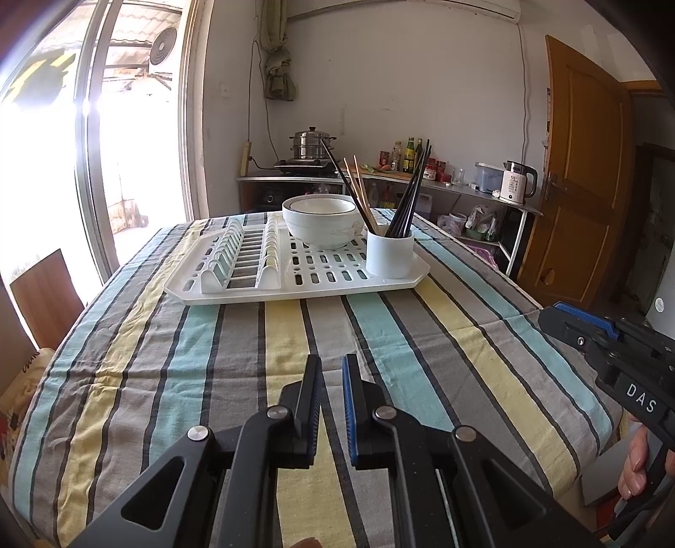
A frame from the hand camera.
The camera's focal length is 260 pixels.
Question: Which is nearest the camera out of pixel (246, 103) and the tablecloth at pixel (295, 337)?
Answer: The tablecloth at pixel (295, 337), I think.

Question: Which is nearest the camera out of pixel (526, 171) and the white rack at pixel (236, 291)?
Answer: The white rack at pixel (236, 291), I think.

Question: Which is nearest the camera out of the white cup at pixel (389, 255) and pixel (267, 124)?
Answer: The white cup at pixel (389, 255), I think.

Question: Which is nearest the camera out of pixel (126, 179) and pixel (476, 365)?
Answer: Pixel (476, 365), I think.

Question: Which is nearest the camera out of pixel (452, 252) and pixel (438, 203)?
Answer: Pixel (452, 252), I think.

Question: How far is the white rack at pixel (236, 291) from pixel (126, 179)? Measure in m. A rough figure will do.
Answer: 2.16 meters

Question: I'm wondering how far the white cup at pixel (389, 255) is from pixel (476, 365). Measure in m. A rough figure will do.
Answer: Estimated: 0.18 meters.

